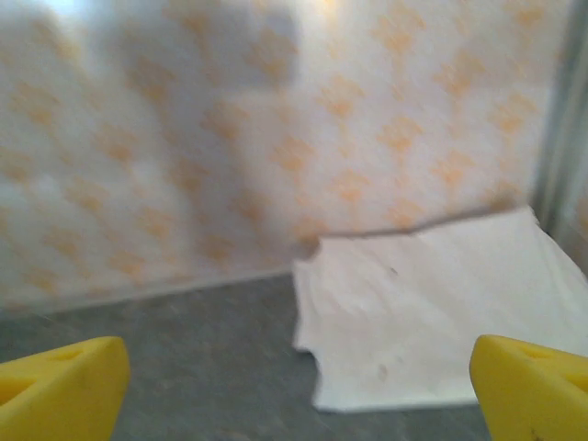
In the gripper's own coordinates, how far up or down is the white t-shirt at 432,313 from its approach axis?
Go 7.9 in down.
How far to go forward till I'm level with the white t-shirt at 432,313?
9.6 in along the approach axis.
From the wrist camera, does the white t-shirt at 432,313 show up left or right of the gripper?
Right, no doubt.
